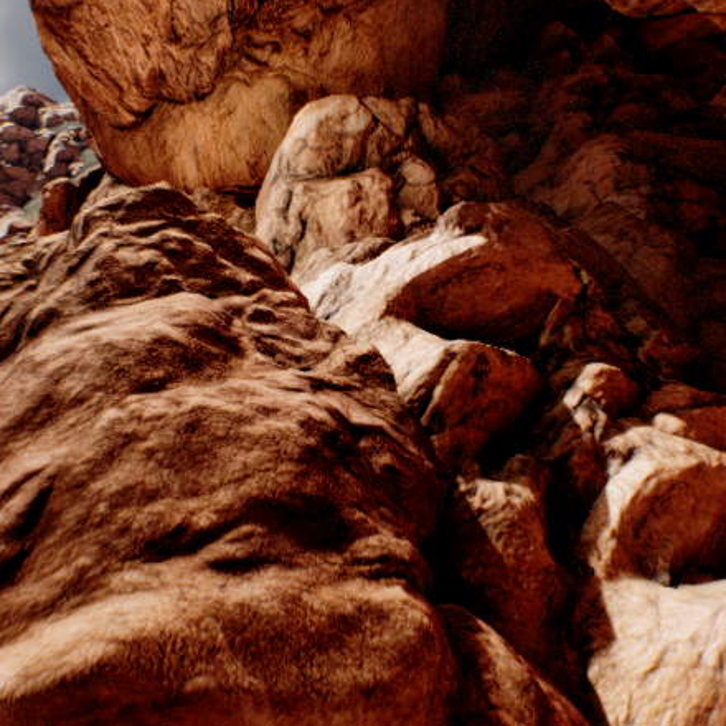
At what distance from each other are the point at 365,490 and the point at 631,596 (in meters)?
5.40

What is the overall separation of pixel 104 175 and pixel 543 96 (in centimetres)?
3265

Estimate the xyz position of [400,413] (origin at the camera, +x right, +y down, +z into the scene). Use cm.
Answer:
(76, 102, 1155)

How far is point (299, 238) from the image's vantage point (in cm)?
2377

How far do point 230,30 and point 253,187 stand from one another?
30.7ft

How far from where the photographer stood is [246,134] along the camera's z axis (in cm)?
2926

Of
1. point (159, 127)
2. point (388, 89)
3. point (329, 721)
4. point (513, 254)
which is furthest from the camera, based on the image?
point (388, 89)

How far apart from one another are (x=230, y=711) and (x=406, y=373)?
7254 mm

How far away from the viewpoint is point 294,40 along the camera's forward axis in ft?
93.4

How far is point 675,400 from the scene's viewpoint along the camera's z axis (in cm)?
1256

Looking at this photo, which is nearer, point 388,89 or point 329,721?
point 329,721

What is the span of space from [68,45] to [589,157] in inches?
1077

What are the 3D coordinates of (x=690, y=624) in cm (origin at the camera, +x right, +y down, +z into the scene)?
(532, 421, 950)

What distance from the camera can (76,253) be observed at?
12913 mm

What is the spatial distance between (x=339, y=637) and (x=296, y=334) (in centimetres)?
763

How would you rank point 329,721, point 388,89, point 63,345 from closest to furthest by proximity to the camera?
1. point 329,721
2. point 63,345
3. point 388,89

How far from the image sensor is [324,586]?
774 centimetres

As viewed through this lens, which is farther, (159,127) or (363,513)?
(159,127)

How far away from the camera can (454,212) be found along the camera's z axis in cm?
1426

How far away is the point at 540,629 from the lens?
34.9 feet

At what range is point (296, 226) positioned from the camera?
77.2 ft

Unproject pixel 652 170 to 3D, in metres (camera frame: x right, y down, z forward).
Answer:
(13.31, -8.99, 24.52)

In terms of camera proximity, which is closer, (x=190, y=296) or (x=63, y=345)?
(x=63, y=345)
